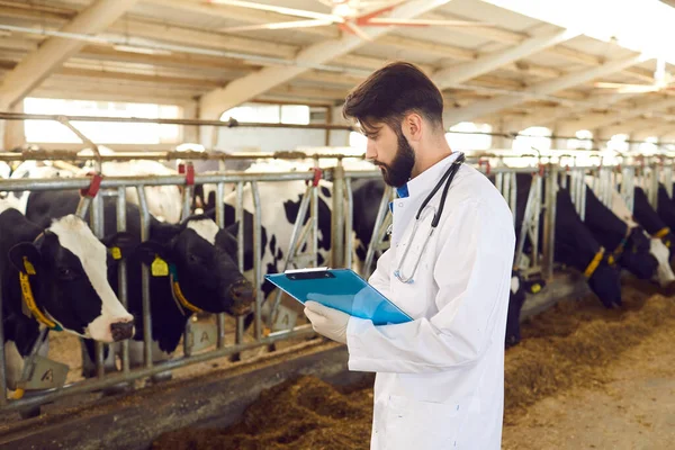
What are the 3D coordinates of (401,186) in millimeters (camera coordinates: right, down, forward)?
(184, -112, 1843)

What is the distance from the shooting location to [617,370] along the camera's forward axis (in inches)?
189

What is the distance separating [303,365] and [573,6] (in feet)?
27.9

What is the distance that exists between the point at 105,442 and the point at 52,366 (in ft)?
1.53

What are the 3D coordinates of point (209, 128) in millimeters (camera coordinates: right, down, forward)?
(-2771, -2087, 13836)

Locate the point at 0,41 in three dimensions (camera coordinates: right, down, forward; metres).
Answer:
(-5.06, -2.76, 9.57)

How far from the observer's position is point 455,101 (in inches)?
755

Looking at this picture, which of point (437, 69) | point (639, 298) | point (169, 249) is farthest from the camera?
point (437, 69)

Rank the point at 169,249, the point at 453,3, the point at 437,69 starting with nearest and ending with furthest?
the point at 169,249, the point at 453,3, the point at 437,69

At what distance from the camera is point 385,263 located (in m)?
2.11

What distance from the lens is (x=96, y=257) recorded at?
315 centimetres

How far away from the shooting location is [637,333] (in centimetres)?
560

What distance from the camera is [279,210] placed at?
5.32m

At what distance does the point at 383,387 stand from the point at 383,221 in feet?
10.7

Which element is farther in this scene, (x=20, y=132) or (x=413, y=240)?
(x=20, y=132)

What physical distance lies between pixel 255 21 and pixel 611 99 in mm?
14998

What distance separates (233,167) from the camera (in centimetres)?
967

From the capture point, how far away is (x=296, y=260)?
4461 mm

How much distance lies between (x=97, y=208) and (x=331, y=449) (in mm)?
1739

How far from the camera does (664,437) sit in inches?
146

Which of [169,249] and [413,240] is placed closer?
[413,240]

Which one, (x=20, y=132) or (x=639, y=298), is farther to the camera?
(x=20, y=132)

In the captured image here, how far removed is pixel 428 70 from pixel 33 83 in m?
8.39
